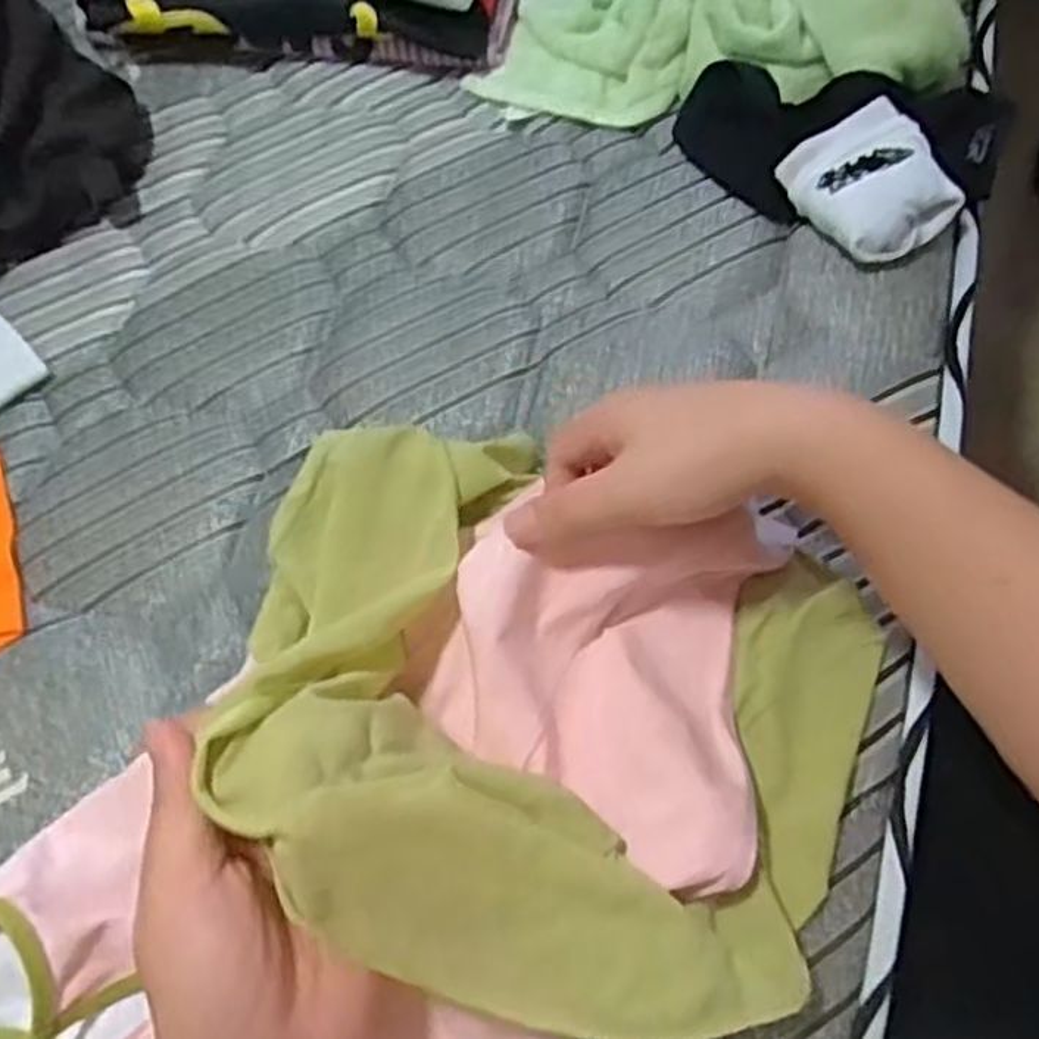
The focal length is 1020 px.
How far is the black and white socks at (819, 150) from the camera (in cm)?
60.6
